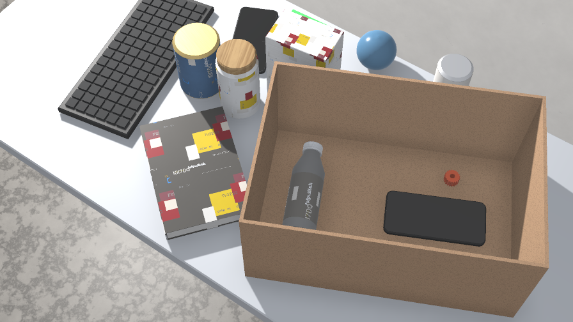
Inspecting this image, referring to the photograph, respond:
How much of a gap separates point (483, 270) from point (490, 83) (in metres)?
0.811

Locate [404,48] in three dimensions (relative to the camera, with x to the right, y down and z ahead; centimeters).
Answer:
(27.2, -25.9, 176.0)

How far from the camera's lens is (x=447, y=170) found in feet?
3.883

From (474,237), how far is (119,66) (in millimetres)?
637

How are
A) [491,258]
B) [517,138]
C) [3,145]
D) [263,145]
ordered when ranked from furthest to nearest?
[3,145], [517,138], [263,145], [491,258]

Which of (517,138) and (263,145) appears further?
(517,138)

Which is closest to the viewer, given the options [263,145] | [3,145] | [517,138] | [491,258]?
[491,258]

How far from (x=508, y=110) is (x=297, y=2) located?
0.895 meters

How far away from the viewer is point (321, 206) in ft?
3.774

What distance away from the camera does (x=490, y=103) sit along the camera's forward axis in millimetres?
1076

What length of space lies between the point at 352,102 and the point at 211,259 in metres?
0.309

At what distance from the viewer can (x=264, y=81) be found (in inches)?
50.33

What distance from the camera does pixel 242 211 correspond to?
3.138ft

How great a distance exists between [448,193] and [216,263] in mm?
367

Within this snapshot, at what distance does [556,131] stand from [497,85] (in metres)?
0.162

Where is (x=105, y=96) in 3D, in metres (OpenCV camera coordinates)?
(-0.294, -0.105, 1.241)

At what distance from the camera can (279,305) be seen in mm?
1070

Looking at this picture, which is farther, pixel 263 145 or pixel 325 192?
pixel 325 192

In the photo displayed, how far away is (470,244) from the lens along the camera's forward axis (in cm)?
111.1

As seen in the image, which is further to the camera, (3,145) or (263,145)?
(3,145)

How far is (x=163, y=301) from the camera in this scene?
2.034 meters

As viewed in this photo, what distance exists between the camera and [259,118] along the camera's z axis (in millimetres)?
1239

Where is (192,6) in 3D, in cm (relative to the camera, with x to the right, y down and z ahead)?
(-16.6, -27.2, 134.4)
